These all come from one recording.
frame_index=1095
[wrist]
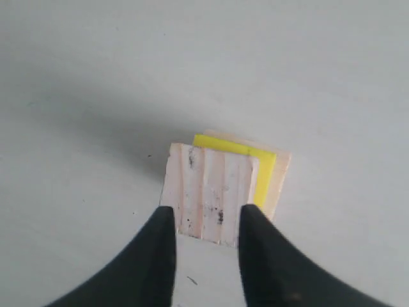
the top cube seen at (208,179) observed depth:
0.177 meters
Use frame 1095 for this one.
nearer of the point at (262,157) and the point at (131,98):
the point at (262,157)
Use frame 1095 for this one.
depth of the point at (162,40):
0.395 meters
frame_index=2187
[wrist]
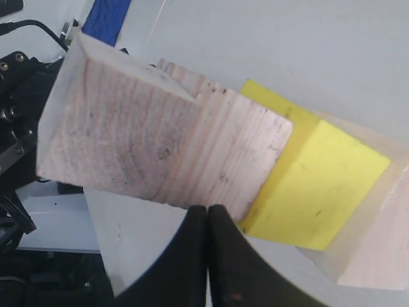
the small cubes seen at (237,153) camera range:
0.123 meters
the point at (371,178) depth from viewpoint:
0.155 meters
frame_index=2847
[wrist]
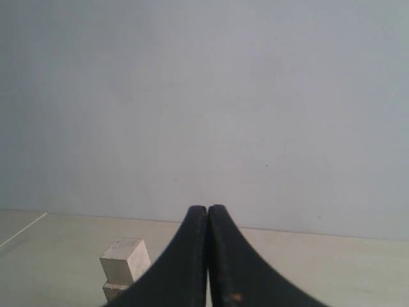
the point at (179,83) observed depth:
0.653 meters
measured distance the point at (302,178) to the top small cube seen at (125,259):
0.409 meters
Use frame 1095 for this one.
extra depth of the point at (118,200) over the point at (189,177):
0.211 meters
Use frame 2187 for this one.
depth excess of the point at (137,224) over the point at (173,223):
0.080 meters
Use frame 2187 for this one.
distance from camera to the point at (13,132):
0.230 meters
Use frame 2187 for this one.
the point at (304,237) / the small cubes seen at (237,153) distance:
0.061 meters
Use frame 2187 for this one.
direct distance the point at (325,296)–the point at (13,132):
0.264 meters
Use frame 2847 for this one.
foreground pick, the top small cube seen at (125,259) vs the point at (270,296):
the point at (270,296)
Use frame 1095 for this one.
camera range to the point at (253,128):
0.362 meters
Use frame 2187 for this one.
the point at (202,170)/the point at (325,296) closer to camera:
the point at (202,170)
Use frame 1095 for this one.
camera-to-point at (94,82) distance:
0.410 meters
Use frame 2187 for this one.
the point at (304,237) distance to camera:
0.151 meters
